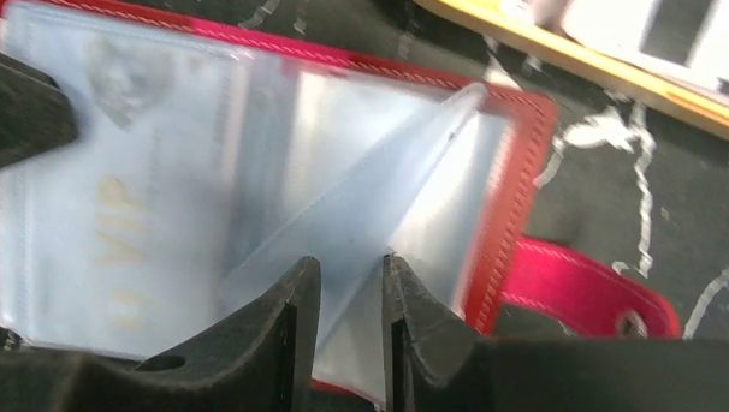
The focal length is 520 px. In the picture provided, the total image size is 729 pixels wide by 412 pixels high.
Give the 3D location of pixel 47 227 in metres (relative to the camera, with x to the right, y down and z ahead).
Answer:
(-0.089, 0.006, 0.148)

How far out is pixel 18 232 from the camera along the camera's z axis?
0.489ft

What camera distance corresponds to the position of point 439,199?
14.0 cm

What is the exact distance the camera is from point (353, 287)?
148 mm

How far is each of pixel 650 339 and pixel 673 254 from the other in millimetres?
143

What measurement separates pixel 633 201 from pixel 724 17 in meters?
0.056

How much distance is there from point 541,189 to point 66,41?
5.30 inches

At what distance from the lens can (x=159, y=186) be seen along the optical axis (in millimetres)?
142

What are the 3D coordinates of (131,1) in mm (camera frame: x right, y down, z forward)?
(-62, -55, 140)

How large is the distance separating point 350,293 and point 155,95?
0.245 ft

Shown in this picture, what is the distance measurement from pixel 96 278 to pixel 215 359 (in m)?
0.093

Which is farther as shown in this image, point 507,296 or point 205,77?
point 507,296

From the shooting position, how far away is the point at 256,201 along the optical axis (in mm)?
144

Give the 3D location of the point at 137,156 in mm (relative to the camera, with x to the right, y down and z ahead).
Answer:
(-61, -13, 140)

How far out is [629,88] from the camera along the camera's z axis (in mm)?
119

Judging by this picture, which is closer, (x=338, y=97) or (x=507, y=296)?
(x=338, y=97)

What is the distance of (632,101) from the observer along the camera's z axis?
0.469ft

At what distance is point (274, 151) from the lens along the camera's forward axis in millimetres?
140

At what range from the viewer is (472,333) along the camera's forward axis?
0.089 meters
